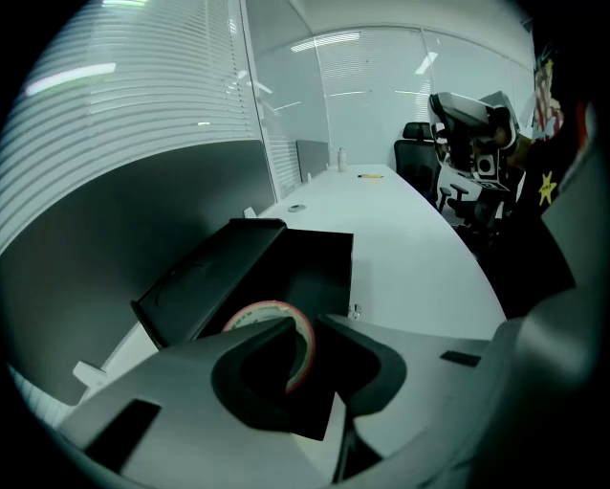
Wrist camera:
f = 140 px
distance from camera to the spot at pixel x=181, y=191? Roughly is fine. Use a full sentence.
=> The camera sees the spot at pixel x=181, y=191 at a depth of 22 centimeters.
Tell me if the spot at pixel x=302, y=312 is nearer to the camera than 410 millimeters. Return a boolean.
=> True
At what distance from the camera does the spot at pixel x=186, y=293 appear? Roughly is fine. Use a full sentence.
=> In this image, the depth of the spot at pixel x=186, y=293 is roughly 14 centimeters.
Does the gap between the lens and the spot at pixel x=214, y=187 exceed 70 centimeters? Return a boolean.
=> False
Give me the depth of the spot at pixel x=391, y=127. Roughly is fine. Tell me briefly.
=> The depth of the spot at pixel x=391, y=127 is 108 centimeters.
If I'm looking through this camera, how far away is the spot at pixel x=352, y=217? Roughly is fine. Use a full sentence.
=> From the viewpoint of this photo, the spot at pixel x=352, y=217 is 39 centimeters away.
